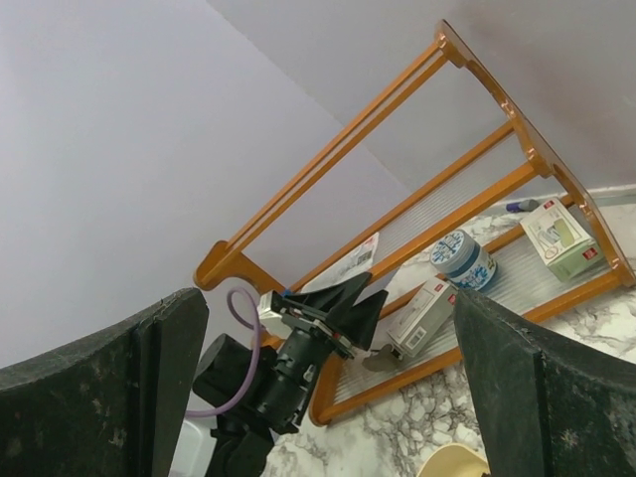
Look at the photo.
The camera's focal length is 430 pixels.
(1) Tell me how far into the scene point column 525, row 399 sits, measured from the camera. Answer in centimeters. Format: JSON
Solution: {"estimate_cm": 8.7}
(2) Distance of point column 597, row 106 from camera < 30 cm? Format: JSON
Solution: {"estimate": false}
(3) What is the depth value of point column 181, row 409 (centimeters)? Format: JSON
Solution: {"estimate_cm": 12.8}
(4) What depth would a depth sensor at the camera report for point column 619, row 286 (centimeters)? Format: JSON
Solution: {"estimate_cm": 43.0}
